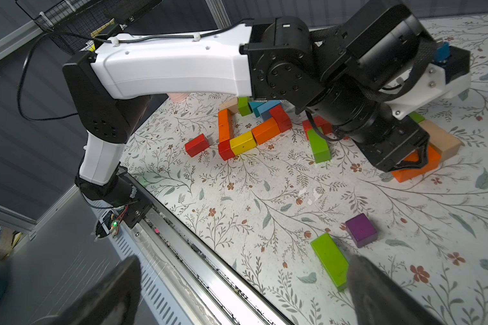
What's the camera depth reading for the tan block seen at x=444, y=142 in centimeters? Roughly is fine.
32
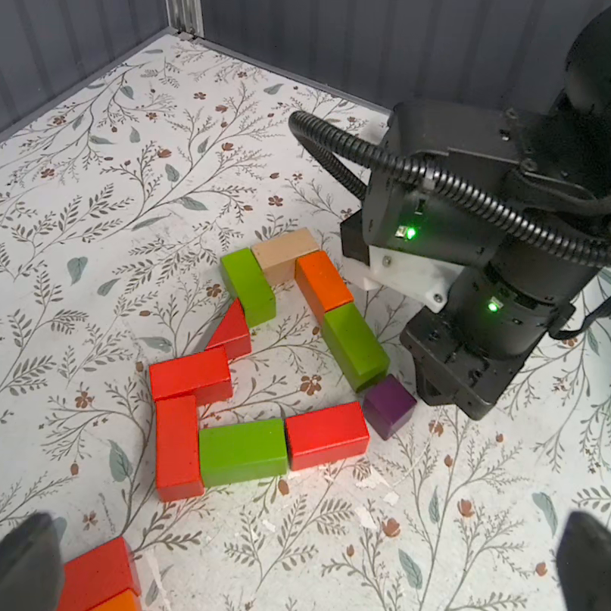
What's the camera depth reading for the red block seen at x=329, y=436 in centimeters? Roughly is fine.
37
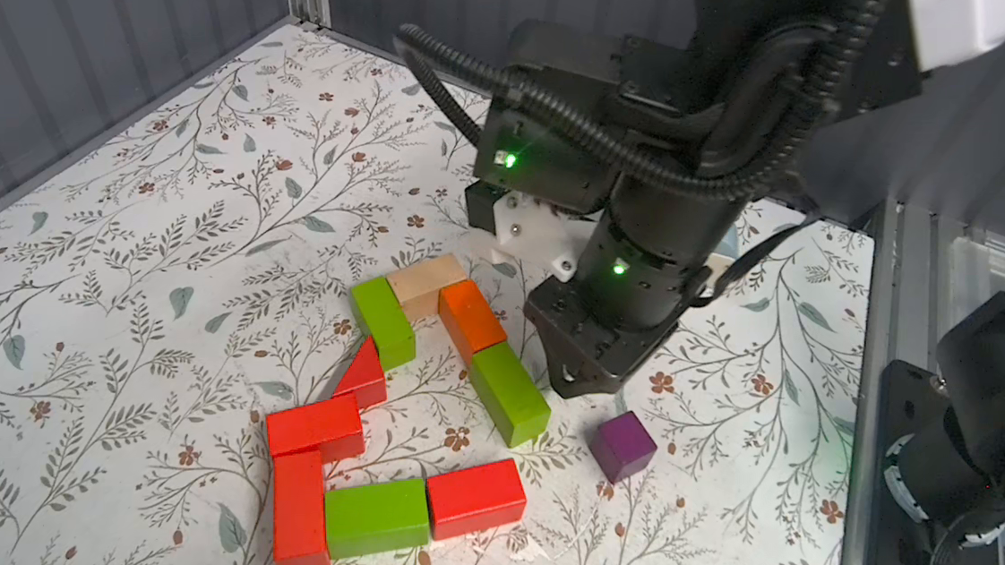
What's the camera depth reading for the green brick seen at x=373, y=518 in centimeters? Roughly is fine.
36
